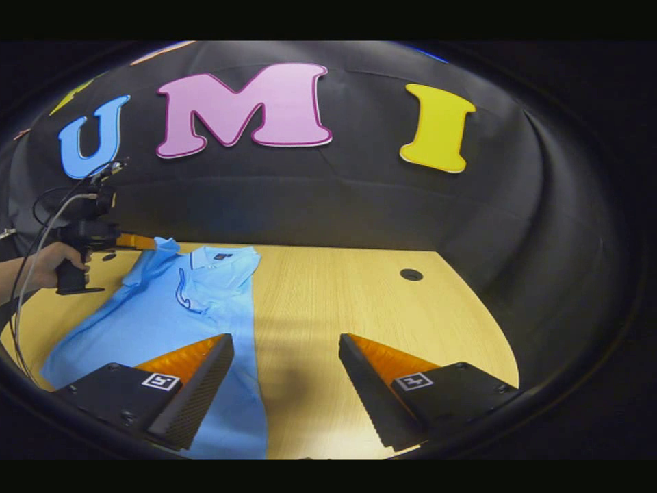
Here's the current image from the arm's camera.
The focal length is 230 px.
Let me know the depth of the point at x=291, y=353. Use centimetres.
approx. 28.1 centimetres
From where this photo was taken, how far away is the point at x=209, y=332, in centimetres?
approx. 29.1 centimetres
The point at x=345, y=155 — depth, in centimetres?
approx. 43.9 centimetres
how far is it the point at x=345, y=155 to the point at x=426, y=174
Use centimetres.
approx. 21.5 centimetres
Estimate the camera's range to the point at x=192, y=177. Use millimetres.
approx. 414 millimetres
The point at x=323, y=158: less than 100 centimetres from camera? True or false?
true
